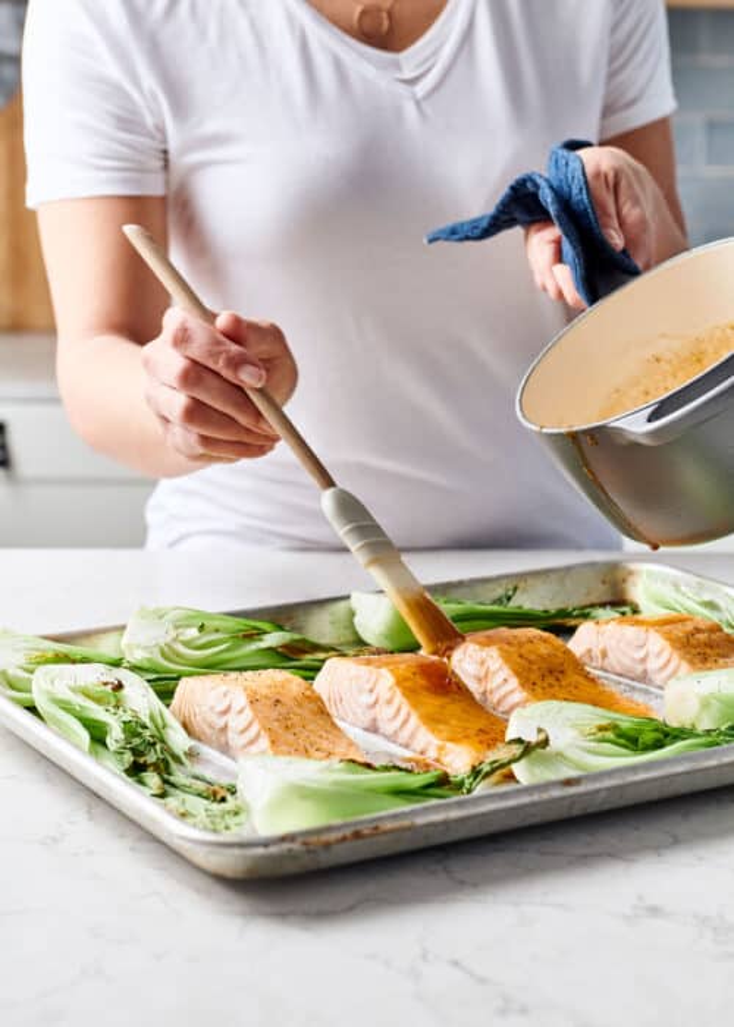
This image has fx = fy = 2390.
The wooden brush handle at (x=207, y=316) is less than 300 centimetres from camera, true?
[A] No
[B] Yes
[B]
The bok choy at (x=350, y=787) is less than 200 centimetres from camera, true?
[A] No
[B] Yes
[B]
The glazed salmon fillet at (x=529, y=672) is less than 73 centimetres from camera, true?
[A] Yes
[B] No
[B]
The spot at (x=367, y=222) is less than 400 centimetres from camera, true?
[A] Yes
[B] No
[A]
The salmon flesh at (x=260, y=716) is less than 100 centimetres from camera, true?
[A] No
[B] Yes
[A]
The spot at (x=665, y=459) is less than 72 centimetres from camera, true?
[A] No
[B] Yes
[A]
